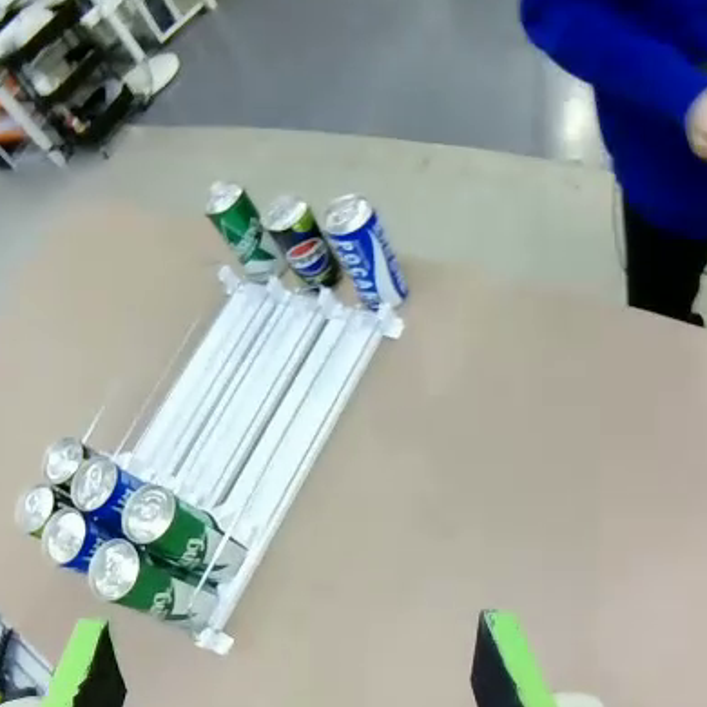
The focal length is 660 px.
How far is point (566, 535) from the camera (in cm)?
52.8
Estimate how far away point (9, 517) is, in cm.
79.6
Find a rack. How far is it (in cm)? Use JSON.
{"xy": [234, 437], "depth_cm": 69.9}
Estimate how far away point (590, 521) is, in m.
0.525
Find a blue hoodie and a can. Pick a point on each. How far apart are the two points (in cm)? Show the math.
Blue hoodie: pixel (633, 33), depth ≈ 52.0 cm
Can: pixel (352, 225), depth ≈ 60.2 cm
Offset across the image ≈ 34.4 cm
Depth offset = 60.2 - 52.0 = 8.2 cm
Distance = √(offset across the image² + depth offset²) = √(34.4² + 8.2²) = 35.4 cm
